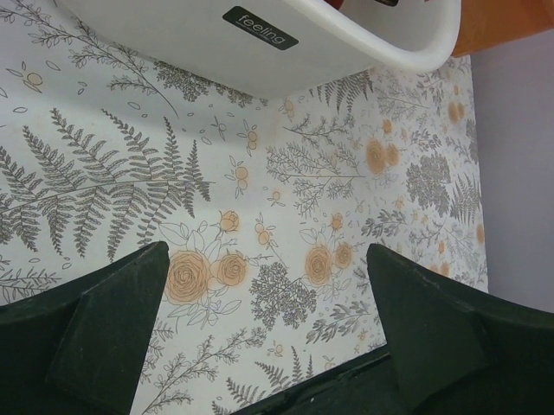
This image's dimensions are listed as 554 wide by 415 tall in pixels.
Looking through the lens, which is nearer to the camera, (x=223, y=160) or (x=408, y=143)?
(x=223, y=160)

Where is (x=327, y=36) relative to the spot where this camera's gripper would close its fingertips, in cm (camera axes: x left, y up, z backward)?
(-3.4, 11.5, -3.9)

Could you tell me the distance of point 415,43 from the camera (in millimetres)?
237

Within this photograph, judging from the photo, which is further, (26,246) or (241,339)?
(241,339)

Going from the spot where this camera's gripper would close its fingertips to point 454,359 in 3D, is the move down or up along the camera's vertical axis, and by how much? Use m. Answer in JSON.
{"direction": "down", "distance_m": 0.018}

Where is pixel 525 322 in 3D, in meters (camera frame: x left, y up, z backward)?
(-0.049, -0.022, -0.065)

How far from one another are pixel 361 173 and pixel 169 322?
0.276m

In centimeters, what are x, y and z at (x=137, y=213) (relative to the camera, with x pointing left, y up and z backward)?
(9.2, -0.2, -23.4)

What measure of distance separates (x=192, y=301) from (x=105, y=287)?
170 mm

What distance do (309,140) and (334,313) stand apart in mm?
184

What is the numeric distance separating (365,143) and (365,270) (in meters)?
0.155

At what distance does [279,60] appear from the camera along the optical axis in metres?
0.225

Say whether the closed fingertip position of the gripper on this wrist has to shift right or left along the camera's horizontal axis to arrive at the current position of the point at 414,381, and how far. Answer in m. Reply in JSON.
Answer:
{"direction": "right", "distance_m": 0.045}

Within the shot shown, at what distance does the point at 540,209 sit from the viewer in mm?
631

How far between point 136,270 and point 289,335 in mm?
233

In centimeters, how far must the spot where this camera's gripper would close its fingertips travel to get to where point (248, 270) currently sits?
14.7

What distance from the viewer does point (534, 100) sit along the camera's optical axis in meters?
0.639

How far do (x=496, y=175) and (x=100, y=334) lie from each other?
2.582 feet

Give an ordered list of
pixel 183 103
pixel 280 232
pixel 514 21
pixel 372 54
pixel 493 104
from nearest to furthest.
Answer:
pixel 372 54
pixel 183 103
pixel 280 232
pixel 514 21
pixel 493 104

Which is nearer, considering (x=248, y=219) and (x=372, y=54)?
(x=372, y=54)

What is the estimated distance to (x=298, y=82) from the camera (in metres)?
0.261

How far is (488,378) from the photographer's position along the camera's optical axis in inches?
2.68

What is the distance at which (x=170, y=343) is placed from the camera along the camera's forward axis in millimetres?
242

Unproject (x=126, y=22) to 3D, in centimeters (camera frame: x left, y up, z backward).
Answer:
(8.4, 11.0, -19.6)

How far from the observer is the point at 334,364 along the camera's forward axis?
0.354m

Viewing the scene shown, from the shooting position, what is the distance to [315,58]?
0.711 ft

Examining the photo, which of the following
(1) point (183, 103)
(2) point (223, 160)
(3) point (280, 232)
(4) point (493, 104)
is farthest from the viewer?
(4) point (493, 104)
